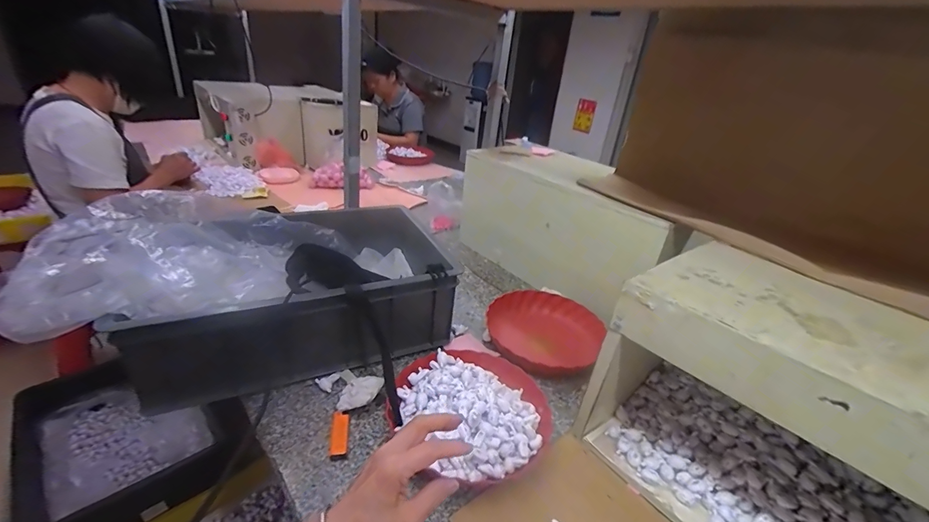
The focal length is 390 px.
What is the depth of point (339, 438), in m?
0.572
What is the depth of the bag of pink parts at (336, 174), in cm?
155.5
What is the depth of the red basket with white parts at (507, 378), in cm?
61.9
